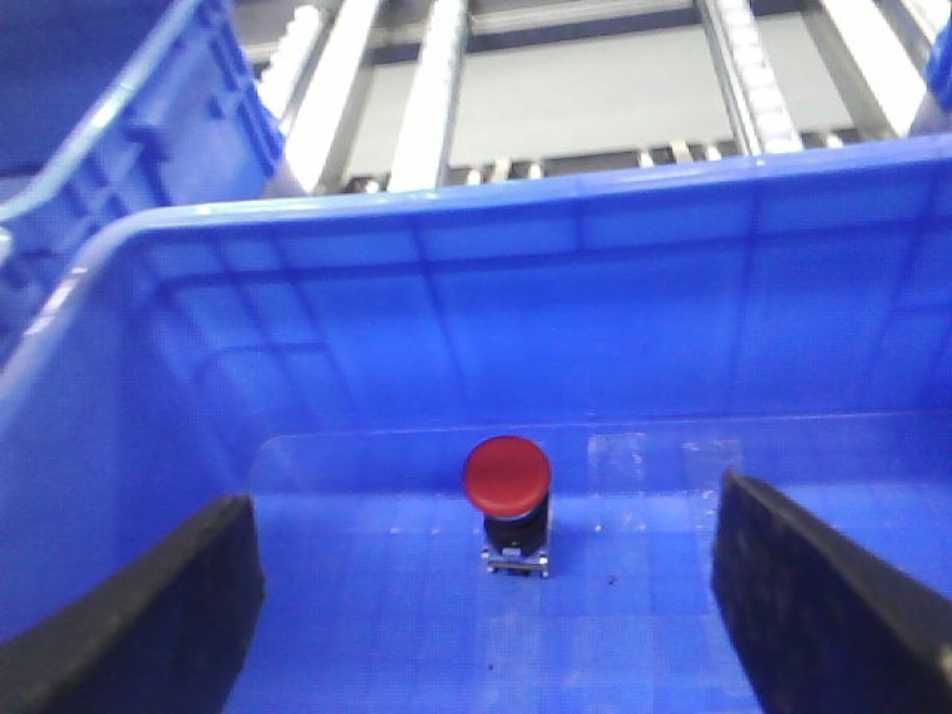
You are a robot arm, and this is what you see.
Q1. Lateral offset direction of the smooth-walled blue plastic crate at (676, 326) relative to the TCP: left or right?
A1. right

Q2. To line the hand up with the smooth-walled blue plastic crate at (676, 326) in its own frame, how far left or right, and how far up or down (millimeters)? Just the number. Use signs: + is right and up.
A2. 92, -41

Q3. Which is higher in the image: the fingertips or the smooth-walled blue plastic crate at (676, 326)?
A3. the smooth-walled blue plastic crate at (676, 326)

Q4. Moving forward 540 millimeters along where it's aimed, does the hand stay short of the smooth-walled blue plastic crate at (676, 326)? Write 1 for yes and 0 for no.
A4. 0

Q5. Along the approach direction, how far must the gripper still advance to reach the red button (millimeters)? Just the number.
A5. 167

